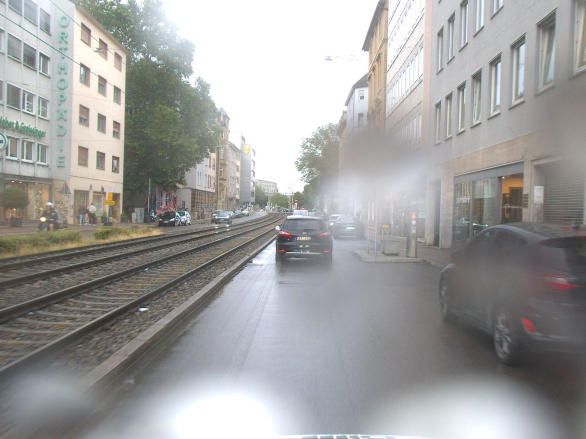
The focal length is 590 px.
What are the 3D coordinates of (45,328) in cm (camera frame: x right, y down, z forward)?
(-348, 146, 848)

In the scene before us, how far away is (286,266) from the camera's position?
17353 mm

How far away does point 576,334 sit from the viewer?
18.1 ft

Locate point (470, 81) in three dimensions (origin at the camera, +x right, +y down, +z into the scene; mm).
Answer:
(6941, -5149, 22812)

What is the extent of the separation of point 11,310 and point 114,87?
5096 cm

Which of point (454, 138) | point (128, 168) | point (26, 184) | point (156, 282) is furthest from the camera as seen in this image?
point (128, 168)

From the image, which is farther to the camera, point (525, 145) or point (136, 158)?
point (136, 158)

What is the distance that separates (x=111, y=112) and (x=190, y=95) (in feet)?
36.1

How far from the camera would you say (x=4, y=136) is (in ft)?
124

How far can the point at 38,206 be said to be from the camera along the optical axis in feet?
155

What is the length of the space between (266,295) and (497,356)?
601 centimetres

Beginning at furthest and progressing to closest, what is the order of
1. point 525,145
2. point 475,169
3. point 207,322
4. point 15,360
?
point 475,169 → point 525,145 → point 207,322 → point 15,360

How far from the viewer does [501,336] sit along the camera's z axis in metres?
6.42

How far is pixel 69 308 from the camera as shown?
33.5 feet

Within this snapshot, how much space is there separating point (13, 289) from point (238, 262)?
23.4 ft

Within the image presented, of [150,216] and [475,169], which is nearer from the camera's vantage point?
[475,169]

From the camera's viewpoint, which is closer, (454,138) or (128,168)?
(454,138)

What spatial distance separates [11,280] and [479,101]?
16.9m

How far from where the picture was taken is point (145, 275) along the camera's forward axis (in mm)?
15015

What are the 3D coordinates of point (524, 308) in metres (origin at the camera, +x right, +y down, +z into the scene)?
(2.30, 0.84, 5.79)

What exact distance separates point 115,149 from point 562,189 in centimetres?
4912

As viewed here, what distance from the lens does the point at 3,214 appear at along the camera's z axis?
40.1 metres

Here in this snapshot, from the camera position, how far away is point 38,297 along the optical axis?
10.7 m
